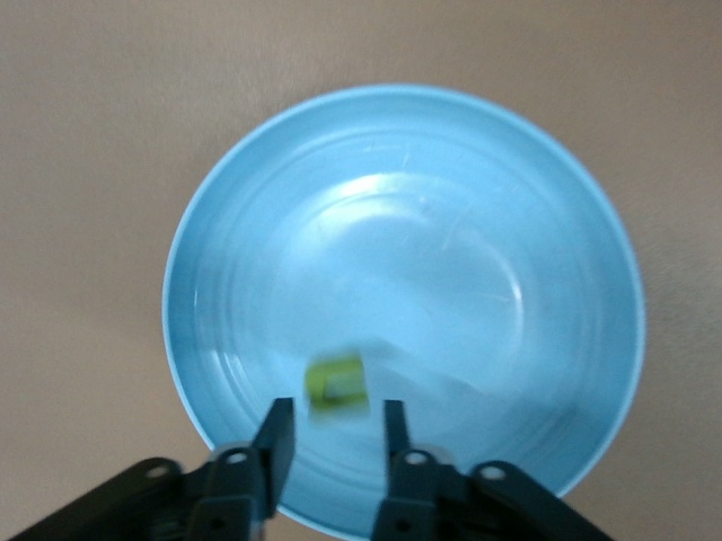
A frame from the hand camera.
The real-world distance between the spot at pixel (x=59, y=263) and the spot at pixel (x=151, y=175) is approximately 0.073 m.
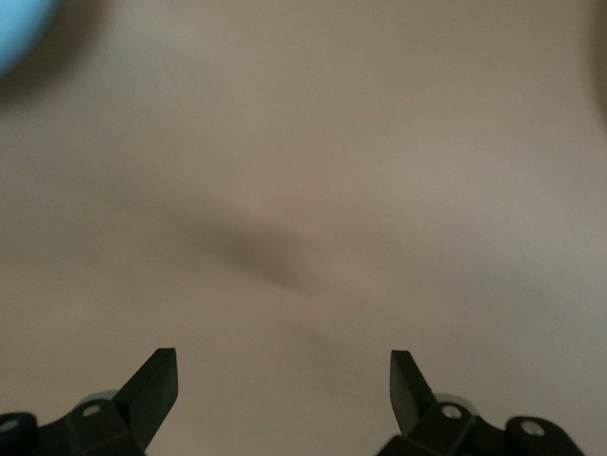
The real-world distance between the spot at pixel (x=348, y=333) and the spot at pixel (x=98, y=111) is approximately 0.203 m.
